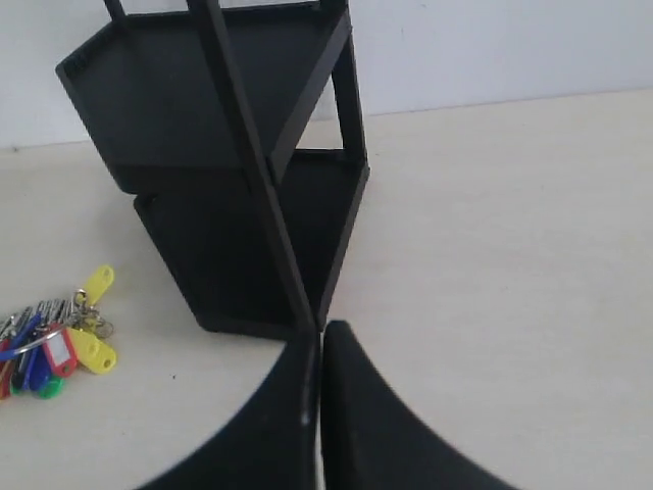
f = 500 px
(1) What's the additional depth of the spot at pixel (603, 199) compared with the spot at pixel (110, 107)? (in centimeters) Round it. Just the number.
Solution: 9
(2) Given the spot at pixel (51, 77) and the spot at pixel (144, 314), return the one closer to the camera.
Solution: spot at pixel (144, 314)
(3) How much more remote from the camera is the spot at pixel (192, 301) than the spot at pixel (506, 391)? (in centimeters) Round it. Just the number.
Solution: 9
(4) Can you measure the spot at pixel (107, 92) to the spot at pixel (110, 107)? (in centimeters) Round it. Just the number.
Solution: 3
